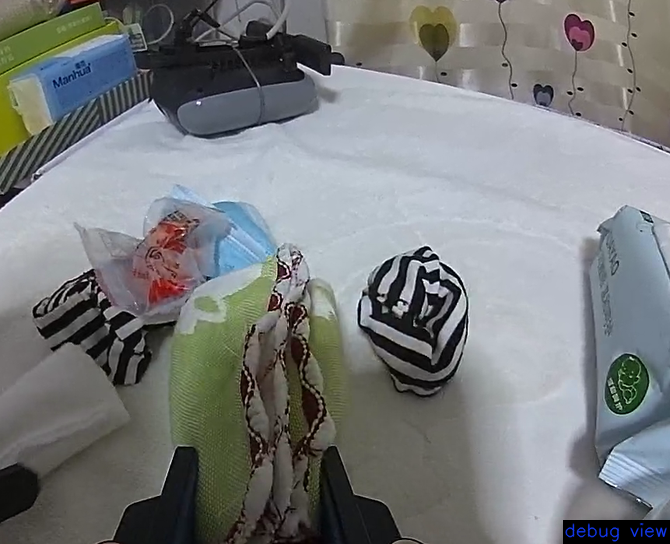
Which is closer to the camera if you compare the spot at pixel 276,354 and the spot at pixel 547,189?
The spot at pixel 276,354.
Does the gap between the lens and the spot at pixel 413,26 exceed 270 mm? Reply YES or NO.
YES.
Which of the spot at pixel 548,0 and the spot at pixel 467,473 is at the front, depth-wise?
The spot at pixel 467,473.
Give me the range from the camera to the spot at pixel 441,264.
~217 mm.
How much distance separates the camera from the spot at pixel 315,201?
~304 mm.
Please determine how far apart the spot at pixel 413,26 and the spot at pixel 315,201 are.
~392 mm.
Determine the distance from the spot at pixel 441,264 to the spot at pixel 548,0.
~502 mm.
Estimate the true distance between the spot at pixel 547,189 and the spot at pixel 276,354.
~280 mm.
